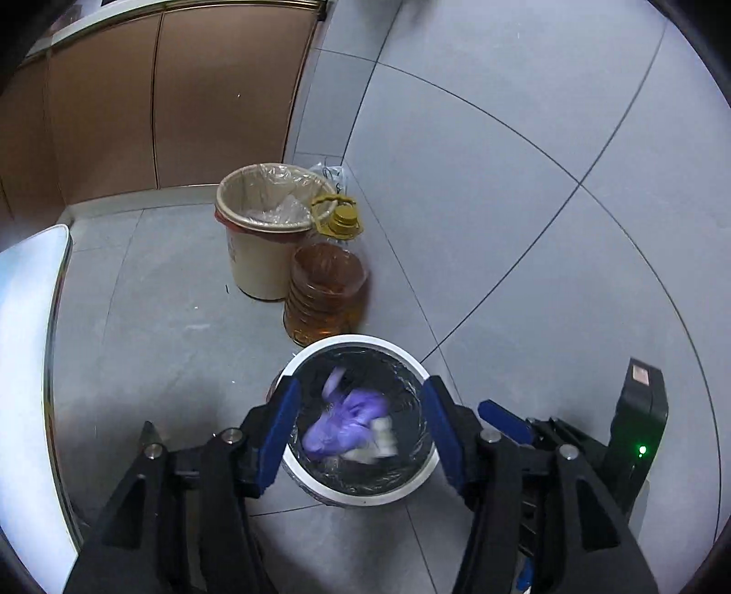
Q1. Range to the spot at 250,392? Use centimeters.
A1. 56.8 cm

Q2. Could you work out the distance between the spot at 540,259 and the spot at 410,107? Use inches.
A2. 14.5 in

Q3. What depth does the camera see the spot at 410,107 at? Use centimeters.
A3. 40.9 cm

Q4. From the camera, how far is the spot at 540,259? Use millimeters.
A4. 241 mm

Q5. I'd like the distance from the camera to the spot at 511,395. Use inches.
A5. 11.2 in

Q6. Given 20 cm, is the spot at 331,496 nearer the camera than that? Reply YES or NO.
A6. NO

